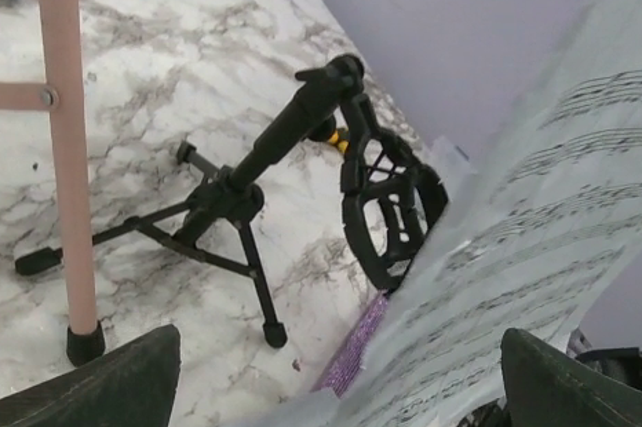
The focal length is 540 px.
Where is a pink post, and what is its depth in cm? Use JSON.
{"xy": [64, 120], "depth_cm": 22.1}
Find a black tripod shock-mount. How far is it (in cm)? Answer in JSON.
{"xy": [394, 182], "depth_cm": 27.8}
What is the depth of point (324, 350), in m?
0.45
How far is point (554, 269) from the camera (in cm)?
21.0
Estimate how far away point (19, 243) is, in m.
0.32
